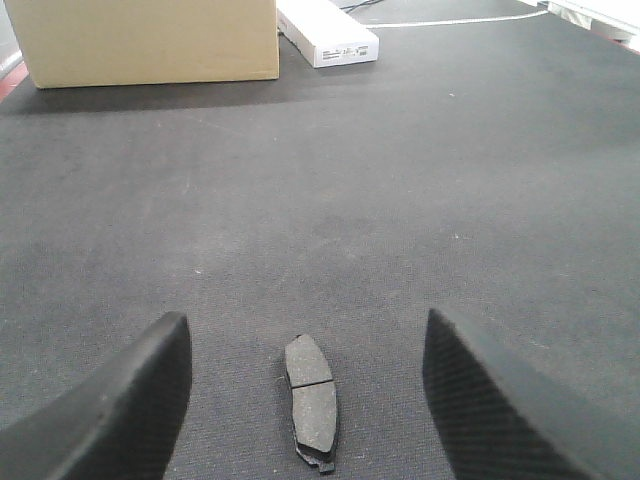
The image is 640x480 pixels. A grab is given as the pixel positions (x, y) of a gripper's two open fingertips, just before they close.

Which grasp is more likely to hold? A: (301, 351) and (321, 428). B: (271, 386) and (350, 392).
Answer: B

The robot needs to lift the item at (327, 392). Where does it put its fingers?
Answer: [[276, 400], [348, 390]]

